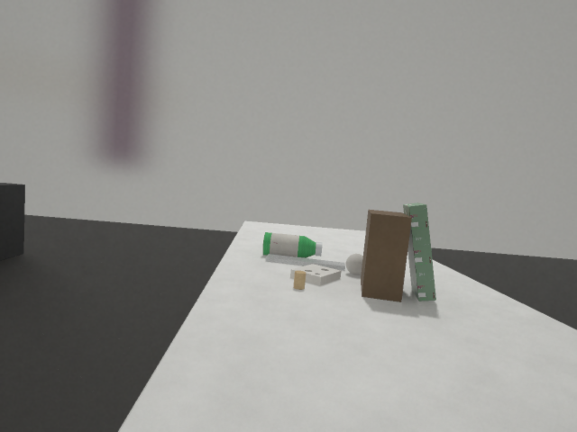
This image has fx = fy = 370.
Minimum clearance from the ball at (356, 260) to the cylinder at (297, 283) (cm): 13
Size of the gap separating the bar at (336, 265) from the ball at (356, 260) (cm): 1
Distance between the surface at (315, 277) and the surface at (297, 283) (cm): 5
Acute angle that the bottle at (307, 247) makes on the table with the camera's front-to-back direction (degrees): 86
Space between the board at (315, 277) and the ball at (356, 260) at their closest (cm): 3
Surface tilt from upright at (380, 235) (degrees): 0
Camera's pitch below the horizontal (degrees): 5
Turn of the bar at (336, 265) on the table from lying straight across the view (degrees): 7
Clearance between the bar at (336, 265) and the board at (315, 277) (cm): 4
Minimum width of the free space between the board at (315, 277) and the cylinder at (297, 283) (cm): 3
